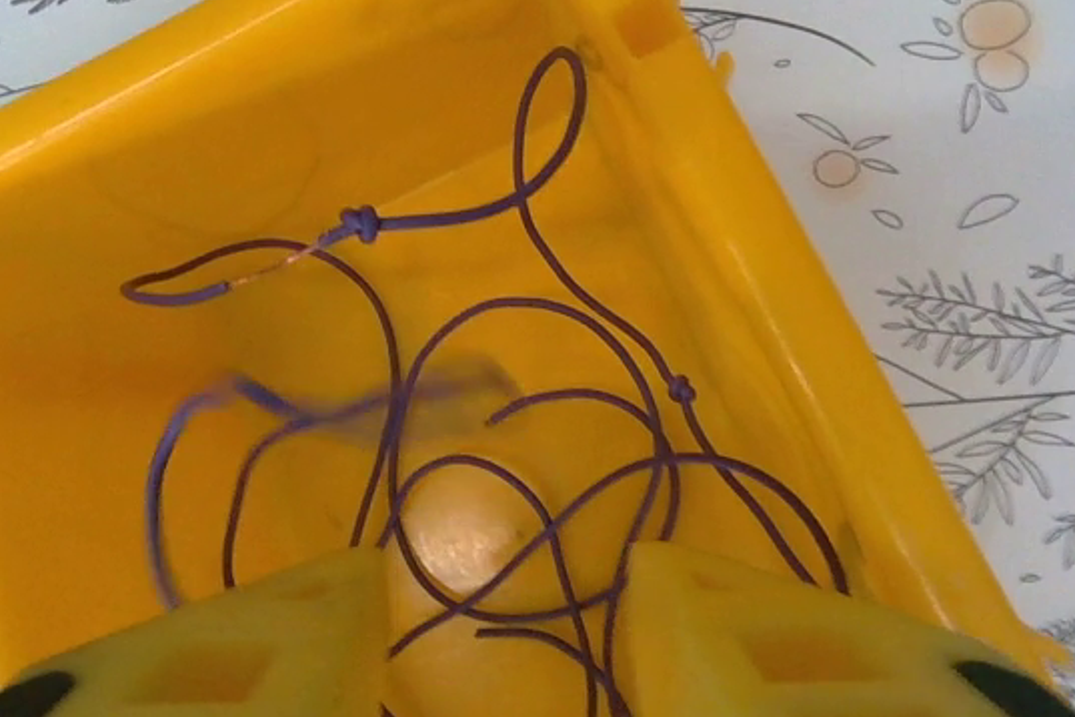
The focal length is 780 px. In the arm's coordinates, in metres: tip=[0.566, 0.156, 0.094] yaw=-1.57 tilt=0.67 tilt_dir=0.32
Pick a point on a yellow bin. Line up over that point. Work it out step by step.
Yellow bin: pixel (153, 63)
Spot straight below the gripper: (585, 521)
Error right in the picture: about -0.048 m
Error up in the picture: about 0.069 m
Picture right, in the arm's axes = (cos(yaw), sin(yaw)) = (cos(-1.57), sin(-1.57)) = (0.001, -1.000)
Picture up, in the arm's axes = (-sin(yaw), cos(yaw)) = (1.000, 0.001)
Move = error right * picture right + error up * picture up = -0.048 * (0.001, -1.000) + 0.069 * (1.000, 0.001) = (0.069, 0.048) m
Goal = tip + move = (0.566, 0.156) + (0.069, 0.048) = (0.635, 0.204) m
Distance to move = sqrt(0.069^2 + 0.048^2) = 0.084 m
Lined up before moving (within 0.02 m)? 0.084 >= 0.02, so no
